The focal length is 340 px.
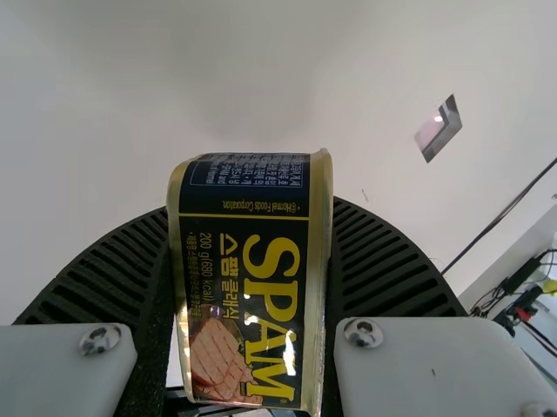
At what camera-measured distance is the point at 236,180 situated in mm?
102

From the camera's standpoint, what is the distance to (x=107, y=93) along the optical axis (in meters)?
0.159

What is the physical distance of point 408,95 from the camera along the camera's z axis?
28.1 cm

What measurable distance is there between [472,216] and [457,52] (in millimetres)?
355

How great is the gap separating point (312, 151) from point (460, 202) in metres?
0.336

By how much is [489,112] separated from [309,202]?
37.2 centimetres

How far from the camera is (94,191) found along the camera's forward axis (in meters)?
0.185

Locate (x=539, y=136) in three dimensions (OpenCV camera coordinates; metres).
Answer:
(0.388, -0.099, 0.500)

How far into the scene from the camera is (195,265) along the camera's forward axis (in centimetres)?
10.5

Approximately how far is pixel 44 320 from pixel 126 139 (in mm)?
120

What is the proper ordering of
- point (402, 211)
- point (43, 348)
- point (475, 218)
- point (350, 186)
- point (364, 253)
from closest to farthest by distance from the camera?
point (43, 348)
point (364, 253)
point (350, 186)
point (402, 211)
point (475, 218)

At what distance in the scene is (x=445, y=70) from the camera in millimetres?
288

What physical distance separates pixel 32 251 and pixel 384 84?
0.843 feet

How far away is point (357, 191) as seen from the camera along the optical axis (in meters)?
0.327

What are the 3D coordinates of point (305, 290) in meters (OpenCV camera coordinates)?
(0.008, 0.027, 0.103)

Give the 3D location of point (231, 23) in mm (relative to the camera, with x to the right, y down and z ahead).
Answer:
(-24, -91, 171)

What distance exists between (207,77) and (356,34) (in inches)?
4.07

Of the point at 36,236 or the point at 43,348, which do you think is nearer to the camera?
the point at 43,348

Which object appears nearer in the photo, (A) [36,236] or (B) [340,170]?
(A) [36,236]

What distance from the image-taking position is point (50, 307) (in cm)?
8.1

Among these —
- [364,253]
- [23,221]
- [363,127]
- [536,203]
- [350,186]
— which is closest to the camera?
[364,253]

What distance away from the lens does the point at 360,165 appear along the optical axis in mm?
304

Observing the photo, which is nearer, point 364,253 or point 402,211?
point 364,253
